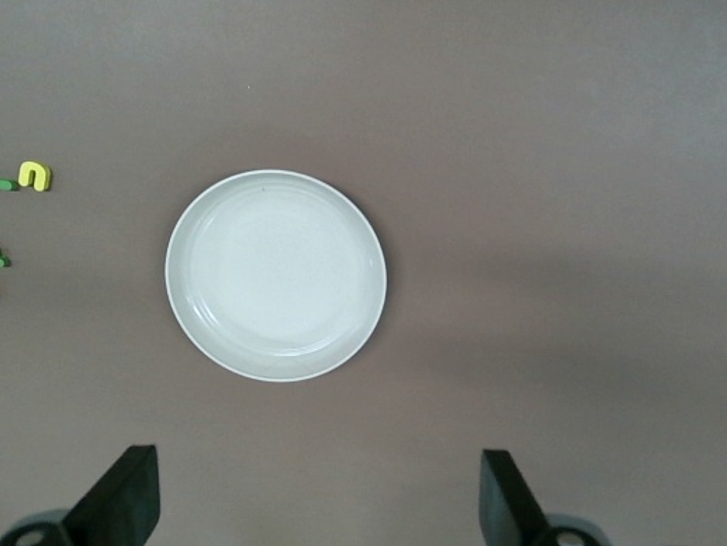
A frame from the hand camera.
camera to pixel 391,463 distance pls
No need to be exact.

approximately 23 inches

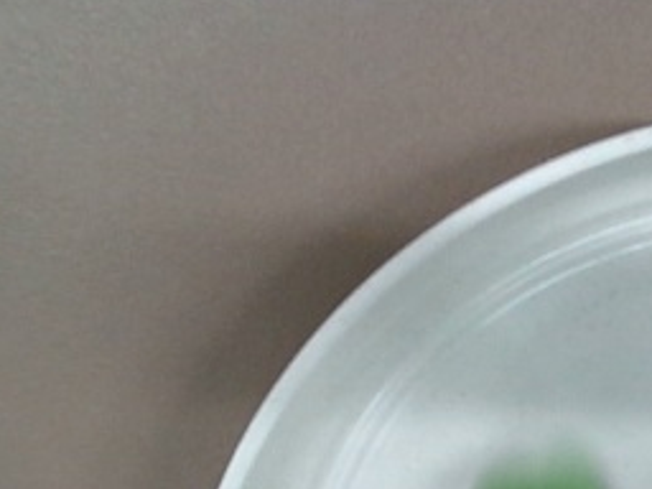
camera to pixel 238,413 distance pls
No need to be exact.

approximately 7 inches

